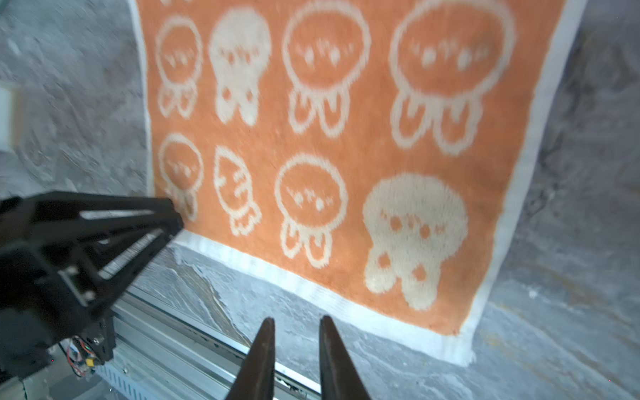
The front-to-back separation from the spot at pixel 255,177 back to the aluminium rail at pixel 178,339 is 7.4 cm.
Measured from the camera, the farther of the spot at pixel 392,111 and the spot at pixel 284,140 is the spot at pixel 284,140.
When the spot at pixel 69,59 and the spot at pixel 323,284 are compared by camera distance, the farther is the spot at pixel 69,59.
